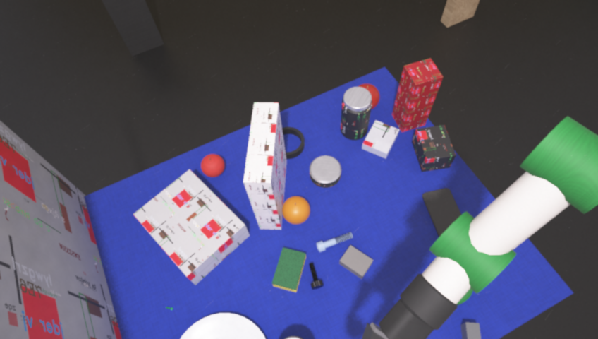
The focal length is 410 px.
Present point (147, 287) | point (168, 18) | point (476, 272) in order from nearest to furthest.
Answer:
point (476, 272) → point (147, 287) → point (168, 18)

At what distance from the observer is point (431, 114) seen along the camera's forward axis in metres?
2.21

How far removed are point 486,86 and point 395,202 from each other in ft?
5.10

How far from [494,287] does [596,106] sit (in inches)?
70.22

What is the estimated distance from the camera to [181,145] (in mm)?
2192

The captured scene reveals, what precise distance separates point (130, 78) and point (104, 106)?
0.760 ft

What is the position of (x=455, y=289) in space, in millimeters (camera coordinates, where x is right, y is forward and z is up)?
(213, 558, -162)

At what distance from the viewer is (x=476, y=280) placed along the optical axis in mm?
547

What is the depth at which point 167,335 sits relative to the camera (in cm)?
93.2

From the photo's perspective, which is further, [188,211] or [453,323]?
[188,211]

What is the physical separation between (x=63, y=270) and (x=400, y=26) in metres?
2.32

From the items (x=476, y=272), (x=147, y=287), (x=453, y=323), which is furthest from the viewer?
(x=147, y=287)

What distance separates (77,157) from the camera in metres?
2.18

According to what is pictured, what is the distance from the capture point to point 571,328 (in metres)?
1.66

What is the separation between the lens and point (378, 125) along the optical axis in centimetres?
115.5

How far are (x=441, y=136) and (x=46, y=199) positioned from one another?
94.8cm

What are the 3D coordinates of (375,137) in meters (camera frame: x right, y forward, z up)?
(0.211, 1.136, 0.089)

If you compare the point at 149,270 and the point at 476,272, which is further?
the point at 149,270

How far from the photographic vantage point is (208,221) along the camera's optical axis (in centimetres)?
98.4

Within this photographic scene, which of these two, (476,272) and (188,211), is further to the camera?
(188,211)

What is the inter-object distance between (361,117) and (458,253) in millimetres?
574

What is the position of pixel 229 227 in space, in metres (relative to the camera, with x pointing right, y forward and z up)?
(-0.164, 0.973, -0.138)

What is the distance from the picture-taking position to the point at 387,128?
1.15m
